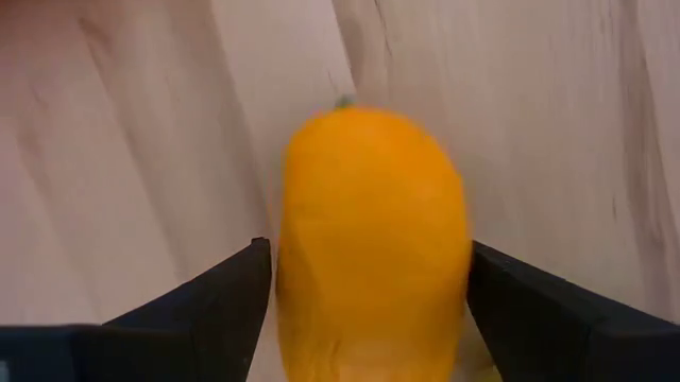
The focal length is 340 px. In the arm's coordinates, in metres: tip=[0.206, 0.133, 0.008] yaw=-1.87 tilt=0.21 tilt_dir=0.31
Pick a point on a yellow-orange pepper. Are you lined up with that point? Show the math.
Yellow-orange pepper: pixel (372, 244)
Spot straight below the gripper: (370, 251)
Error right in the picture ≈ 0.001 m
Error up in the picture ≈ 0.009 m
Picture right, in the arm's axes = (cos(yaw), sin(yaw)) = (cos(-1.87), sin(-1.87)) = (-0.295, -0.956)
Picture up, in the arm's axes = (-sin(yaw), cos(yaw)) = (0.956, -0.295)
Move = error right × picture right + error up × picture up = 0.001 × (-0.295, -0.956) + 0.009 × (0.956, -0.295) = (0.008, -0.004) m
Goal = tip + move = (0.206, 0.133) + (0.008, -0.004) = (0.214, 0.129) m
Length of the move = √(0.008² + (-0.004)²) = 0.009 m
Lined up (within 0.02 m)? 0.009 < 0.02, so yes
